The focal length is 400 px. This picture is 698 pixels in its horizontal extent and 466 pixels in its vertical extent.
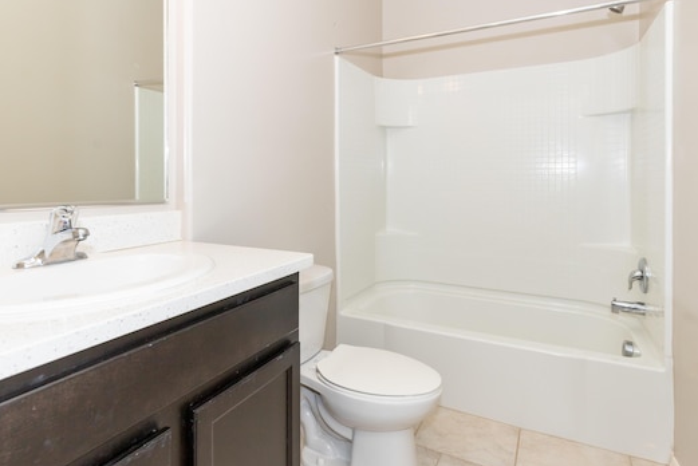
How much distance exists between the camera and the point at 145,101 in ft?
3.95

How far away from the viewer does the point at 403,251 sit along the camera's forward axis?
2.74 meters

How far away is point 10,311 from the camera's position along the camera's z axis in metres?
0.54

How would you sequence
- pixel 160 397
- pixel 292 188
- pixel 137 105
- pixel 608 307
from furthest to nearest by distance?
pixel 608 307 > pixel 292 188 > pixel 137 105 > pixel 160 397

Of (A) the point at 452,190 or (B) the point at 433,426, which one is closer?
(B) the point at 433,426

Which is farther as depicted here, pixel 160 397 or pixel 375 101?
pixel 375 101

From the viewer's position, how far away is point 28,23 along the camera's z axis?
3.11ft

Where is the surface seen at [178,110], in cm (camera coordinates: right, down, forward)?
(-55, -40, 125)

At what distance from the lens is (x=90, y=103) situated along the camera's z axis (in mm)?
1094

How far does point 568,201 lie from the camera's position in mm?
2371

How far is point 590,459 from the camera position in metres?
1.65

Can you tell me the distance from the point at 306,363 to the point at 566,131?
1.97 meters

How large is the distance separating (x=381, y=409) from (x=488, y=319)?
138 centimetres

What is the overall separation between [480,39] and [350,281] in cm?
176

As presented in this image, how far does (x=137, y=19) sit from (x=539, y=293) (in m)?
2.40

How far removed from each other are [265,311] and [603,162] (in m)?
2.24

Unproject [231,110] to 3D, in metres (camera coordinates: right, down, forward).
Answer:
(-0.43, -0.44, 1.41)

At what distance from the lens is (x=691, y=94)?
1.40m

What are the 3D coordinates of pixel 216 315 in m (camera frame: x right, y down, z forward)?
(-0.25, 0.15, 0.73)

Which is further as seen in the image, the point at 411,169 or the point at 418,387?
the point at 411,169

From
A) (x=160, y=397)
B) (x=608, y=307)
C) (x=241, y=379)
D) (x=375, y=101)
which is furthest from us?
(x=375, y=101)

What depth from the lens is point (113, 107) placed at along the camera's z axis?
115cm

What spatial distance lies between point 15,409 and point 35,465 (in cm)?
8
